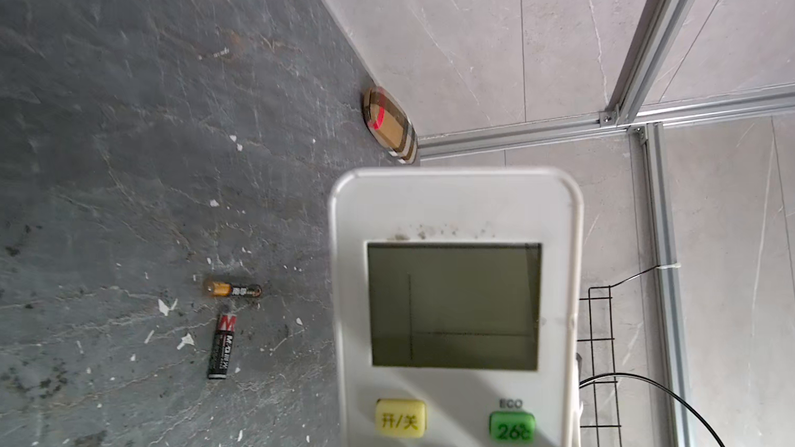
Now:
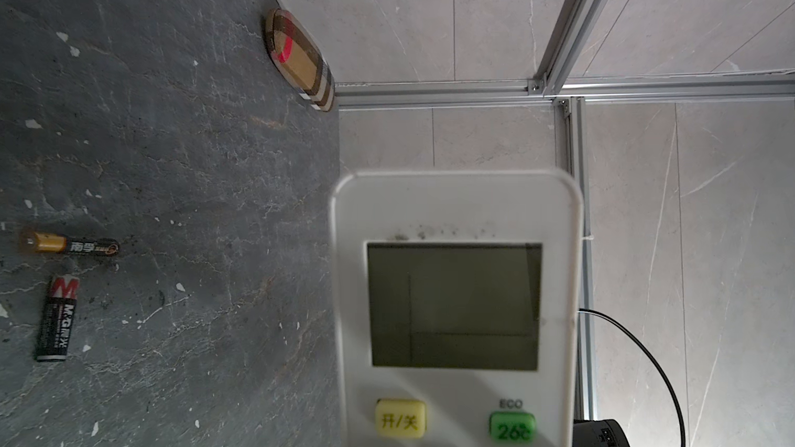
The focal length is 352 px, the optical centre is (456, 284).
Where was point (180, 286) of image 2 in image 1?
[299, 321]
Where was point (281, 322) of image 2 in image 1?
hidden
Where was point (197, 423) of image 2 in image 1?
[308, 438]
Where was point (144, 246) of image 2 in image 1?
[276, 289]
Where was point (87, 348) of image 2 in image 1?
[237, 370]
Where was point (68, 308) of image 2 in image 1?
[229, 338]
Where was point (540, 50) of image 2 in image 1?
[611, 83]
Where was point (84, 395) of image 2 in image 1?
[235, 408]
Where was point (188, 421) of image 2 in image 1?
[301, 435]
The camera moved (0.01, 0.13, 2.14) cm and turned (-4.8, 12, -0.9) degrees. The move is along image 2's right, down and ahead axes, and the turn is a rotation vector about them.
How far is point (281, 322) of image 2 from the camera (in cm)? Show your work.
In image 1: hidden, so can't triangulate
Depth ~ 43.0 cm
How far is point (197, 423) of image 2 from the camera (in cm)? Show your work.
In image 1: (308, 438)
Lens distortion: small, but non-square pixels can throw off triangulation
Depth ~ 28.8 cm
